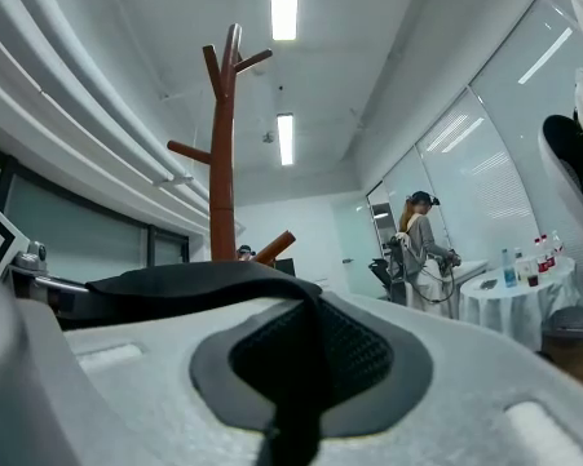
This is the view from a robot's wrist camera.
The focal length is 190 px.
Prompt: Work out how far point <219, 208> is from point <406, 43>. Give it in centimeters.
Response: Around 337 centimetres.

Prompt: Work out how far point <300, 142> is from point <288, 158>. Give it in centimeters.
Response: Around 78 centimetres.

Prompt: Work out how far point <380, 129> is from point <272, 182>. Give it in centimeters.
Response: Around 266 centimetres.

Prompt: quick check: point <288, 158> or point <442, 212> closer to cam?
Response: That's point <442, 212>.

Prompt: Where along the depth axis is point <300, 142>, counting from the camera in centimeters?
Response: Somewhere near 362 centimetres.

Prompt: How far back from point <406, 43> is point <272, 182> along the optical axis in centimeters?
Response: It's 285 centimetres farther away.

